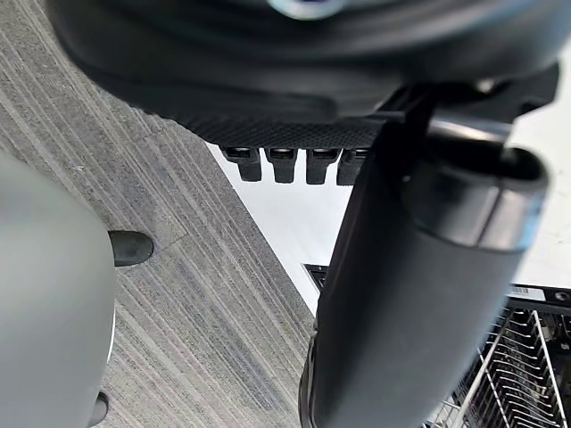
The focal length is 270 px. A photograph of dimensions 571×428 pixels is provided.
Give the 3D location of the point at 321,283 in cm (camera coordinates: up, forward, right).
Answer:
(-12.5, 60.0, 5.3)

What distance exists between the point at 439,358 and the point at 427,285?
0.056 ft

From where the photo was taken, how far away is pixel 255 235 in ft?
2.235

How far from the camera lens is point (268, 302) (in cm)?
69.3

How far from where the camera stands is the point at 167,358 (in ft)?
1.845

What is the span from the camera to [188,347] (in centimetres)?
58.5

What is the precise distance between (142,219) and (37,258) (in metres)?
0.433

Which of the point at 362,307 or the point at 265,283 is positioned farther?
the point at 265,283

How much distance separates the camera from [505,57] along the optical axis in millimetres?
41

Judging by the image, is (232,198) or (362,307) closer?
(362,307)

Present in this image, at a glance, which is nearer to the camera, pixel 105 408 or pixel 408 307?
pixel 408 307

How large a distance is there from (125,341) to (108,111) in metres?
0.451

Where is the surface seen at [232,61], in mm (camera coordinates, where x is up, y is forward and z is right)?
(25, 41, -10)

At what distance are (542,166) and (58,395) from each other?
232 mm

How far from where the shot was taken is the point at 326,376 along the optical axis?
59mm

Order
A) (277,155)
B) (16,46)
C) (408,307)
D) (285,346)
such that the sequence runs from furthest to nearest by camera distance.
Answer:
(285,346) → (16,46) → (277,155) → (408,307)

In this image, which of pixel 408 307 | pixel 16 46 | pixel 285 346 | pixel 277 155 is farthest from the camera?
pixel 285 346

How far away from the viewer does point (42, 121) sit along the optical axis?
468mm

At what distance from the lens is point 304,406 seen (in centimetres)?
7.2

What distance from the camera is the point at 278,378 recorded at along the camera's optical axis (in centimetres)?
70.3

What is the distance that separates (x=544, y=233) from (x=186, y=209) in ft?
1.931

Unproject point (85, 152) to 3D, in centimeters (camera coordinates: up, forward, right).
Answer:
(14.0, 50.1, -39.9)

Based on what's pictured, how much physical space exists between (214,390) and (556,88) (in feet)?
2.397
